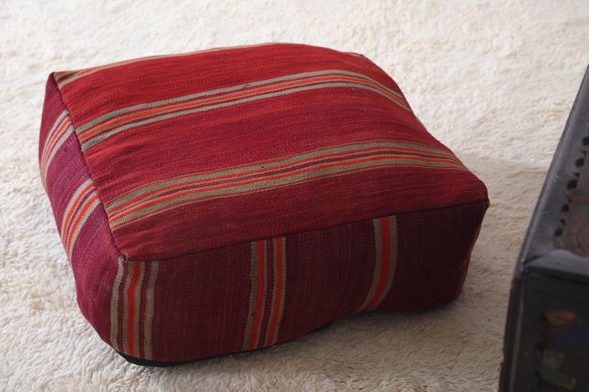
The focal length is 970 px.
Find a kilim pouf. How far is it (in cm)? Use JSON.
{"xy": [249, 198], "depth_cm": 138.5}
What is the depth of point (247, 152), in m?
1.454
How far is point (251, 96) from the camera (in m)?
1.571
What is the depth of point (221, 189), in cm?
139.5
